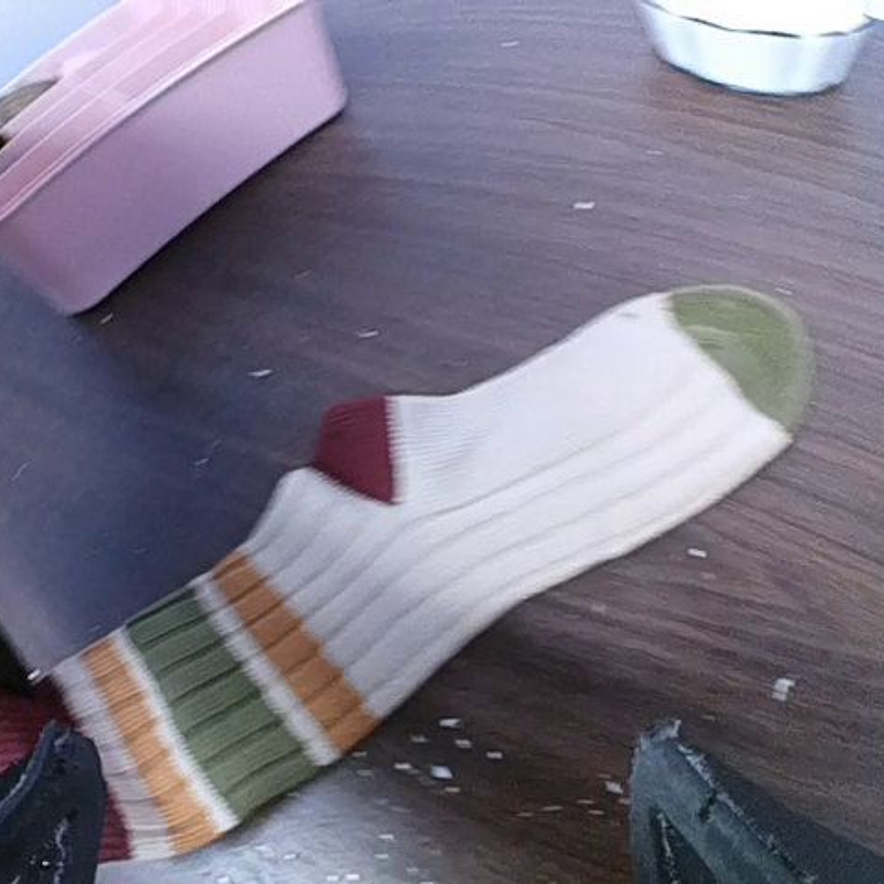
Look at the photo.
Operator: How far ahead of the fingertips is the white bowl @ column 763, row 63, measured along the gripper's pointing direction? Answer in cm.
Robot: 22.7 cm forward.
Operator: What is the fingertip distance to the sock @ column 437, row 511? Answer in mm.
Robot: roughly 115 mm
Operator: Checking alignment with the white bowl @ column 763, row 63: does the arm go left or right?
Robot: For the white bowl @ column 763, row 63, it's right.
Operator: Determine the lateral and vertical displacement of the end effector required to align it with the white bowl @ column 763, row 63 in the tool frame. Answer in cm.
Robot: Move 20.7 cm right and 17.0 cm up.
